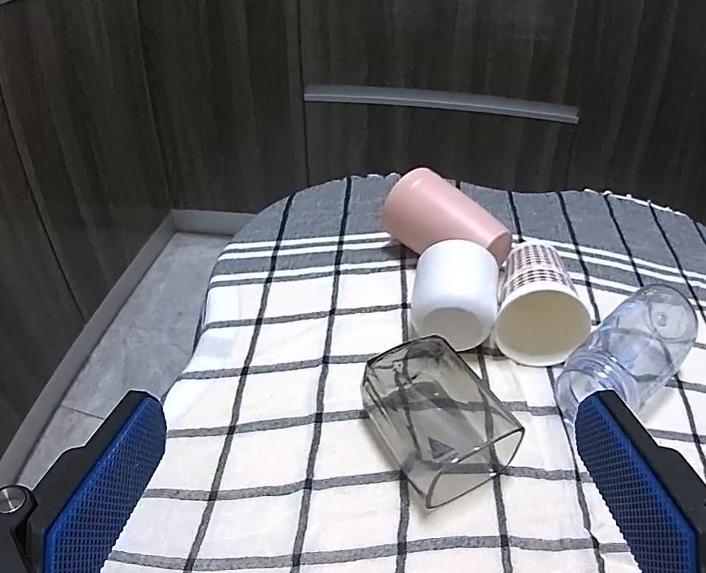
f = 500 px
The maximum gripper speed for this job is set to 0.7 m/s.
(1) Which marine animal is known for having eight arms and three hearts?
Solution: The octopus
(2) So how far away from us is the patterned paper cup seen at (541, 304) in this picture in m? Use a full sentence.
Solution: The estimated depth of the patterned paper cup seen at (541, 304) from the camera is 0.339 meters.
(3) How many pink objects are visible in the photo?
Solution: There is one pink object.
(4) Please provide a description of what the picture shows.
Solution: Several containers lie on a surface covered by a checked cloth, in front of dark wood-grain panels, with the gripper's two blue-padded fingers in the foreground.
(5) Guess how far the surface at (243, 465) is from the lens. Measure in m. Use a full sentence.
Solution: The image puts the surface at (243, 465) at a depth of 0.306 meters.
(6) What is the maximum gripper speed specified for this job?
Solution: 0.7 m/s
